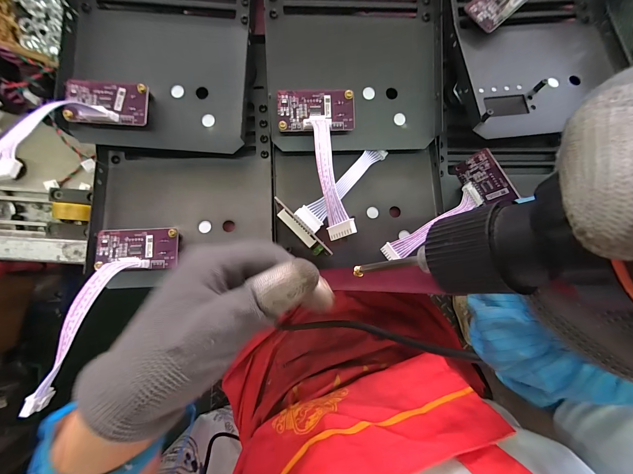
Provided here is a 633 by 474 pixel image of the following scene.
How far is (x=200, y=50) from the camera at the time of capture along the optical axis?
23.8 cm

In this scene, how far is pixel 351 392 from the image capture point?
0.270 metres

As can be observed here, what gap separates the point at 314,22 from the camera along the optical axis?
25.2cm

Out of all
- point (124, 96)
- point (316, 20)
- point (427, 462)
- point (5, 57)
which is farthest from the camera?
point (5, 57)

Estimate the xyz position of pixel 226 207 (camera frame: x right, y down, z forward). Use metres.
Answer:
(-0.081, -0.027, 0.249)

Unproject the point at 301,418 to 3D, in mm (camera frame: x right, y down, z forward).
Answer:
(-14, 164, 251)

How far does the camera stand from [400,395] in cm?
24.5

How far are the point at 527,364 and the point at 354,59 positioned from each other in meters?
0.268

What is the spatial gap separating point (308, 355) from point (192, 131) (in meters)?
0.265

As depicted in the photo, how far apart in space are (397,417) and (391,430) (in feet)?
0.045

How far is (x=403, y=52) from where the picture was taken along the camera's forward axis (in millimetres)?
256

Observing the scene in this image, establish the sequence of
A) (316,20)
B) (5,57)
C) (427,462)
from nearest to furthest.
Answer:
(427,462) < (316,20) < (5,57)

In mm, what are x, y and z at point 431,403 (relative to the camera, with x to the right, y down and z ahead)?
(94, 136, 227)

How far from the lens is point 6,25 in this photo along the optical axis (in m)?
0.312

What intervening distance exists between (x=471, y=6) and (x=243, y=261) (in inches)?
12.25

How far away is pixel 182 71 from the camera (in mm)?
239

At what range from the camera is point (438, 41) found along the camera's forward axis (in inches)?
9.88

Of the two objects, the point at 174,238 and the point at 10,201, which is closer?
the point at 174,238

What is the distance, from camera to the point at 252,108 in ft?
0.834

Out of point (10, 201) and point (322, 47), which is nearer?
point (322, 47)

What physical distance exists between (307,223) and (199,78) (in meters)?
0.158

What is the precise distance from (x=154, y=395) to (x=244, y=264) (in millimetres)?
72

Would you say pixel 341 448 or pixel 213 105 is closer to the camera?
pixel 341 448
